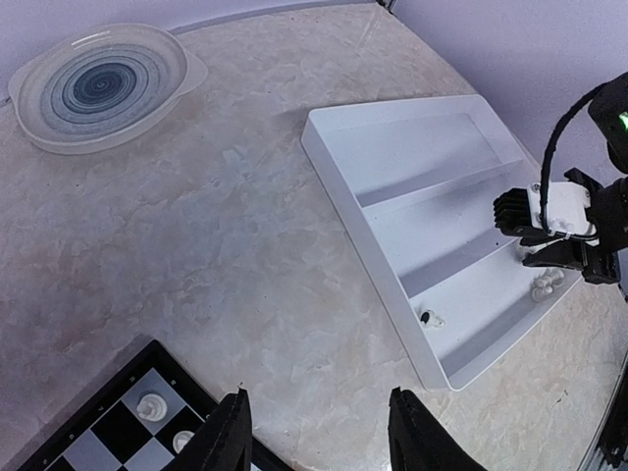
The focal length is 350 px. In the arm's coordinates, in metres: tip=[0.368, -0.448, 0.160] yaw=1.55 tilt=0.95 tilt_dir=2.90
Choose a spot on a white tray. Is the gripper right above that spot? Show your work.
White tray: pixel (413, 171)
Where the gripper would land: (258, 401)
Gap right in the picture ≈ 0.150 m
Gap up in the picture ≈ 0.219 m
Picture right, in the arm's axes = (cos(yaw), sin(yaw)) = (cos(1.55), sin(1.55)) = (0.021, 1.000)
Picture up, in the arm's axes = (-sin(yaw), cos(yaw)) = (-1.000, 0.021)
Move = gap right * picture right + gap up * picture up = 0.150 * (0.021, 1.000) + 0.219 * (-1.000, 0.021) = (-0.216, 0.155) m
New position = tip + move = (0.368, -0.448) + (-0.216, 0.155) = (0.152, -0.293) m
Length of the move = sqrt((-0.216)^2 + 0.155^2) = 0.266 m
Lined up (within 0.02 m)? 0.266 >= 0.02, so no
